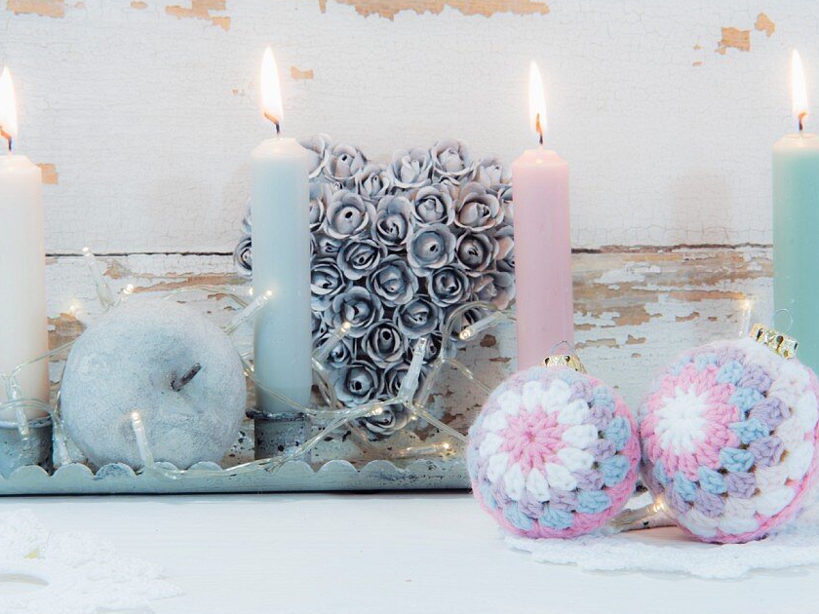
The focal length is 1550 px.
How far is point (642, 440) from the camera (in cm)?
53.9
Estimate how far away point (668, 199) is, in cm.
71.7
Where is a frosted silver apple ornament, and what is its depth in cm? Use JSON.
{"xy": [152, 385], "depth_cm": 60.3}
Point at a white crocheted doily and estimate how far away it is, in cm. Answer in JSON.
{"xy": [710, 557], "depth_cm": 51.5}
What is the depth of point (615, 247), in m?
0.717
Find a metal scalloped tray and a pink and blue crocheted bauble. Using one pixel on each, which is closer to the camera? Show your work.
Metal scalloped tray: at (189, 480), depth ≈ 60.2 cm
Pink and blue crocheted bauble: at (735, 440), depth ≈ 51.3 cm
Comparison: 51.3 < 60.2
Closer to the camera: pink and blue crocheted bauble
